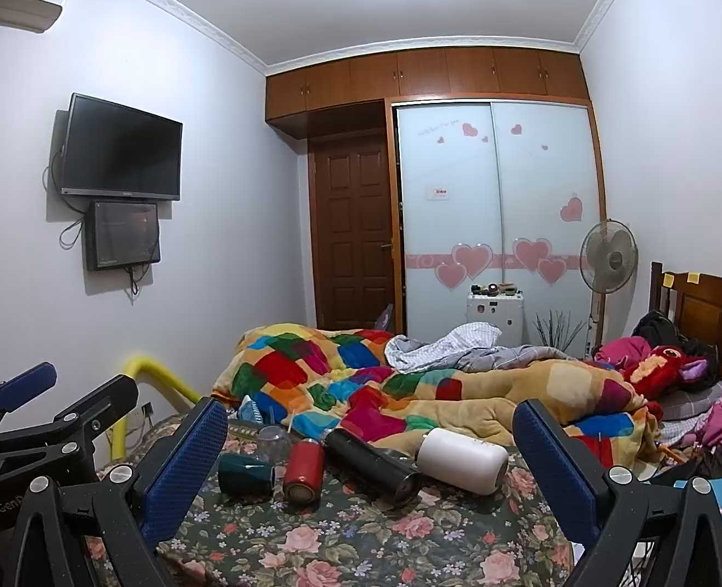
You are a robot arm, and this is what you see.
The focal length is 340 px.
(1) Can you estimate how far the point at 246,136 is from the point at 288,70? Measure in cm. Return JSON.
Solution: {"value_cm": 73.4}
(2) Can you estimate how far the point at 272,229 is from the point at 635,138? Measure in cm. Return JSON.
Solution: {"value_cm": 269.7}
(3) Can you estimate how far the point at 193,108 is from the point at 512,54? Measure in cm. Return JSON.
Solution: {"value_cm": 225.6}
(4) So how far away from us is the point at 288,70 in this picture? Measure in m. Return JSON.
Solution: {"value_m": 2.358}
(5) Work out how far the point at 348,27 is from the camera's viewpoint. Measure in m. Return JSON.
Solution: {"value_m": 1.871}
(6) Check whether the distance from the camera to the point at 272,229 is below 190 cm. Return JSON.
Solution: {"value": false}
